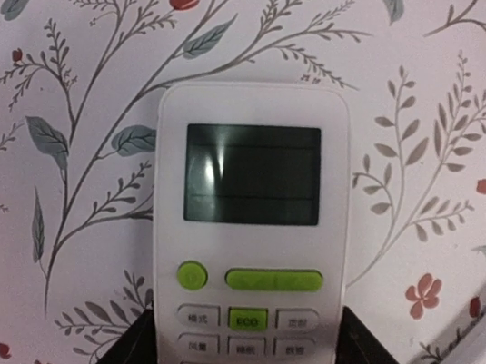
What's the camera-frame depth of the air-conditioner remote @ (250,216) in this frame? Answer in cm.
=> Close to 8.2 centimeters.
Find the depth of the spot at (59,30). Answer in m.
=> Depth: 0.100 meters.
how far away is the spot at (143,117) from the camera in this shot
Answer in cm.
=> Maybe 9.9 centimeters.
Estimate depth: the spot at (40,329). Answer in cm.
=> I'd estimate 10.1 centimeters.
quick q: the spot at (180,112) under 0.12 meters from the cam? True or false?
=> true
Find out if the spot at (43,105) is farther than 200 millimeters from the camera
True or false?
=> false
